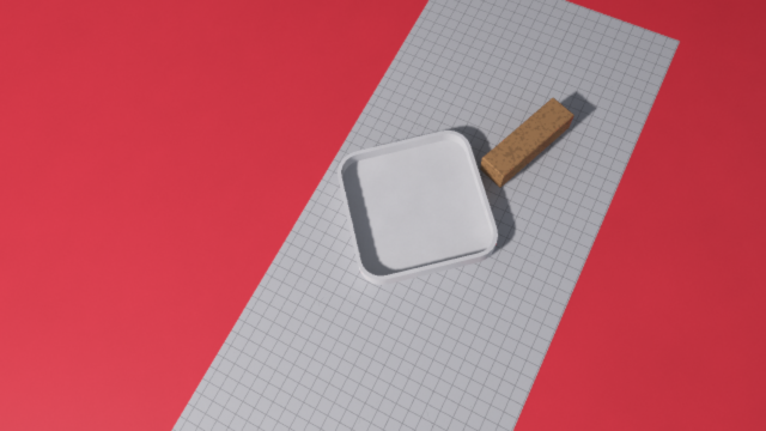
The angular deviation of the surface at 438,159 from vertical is 90°.
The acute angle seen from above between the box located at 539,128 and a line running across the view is 41°.
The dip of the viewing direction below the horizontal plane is 69°.
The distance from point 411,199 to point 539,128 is 11 cm.
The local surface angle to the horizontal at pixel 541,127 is 0°.
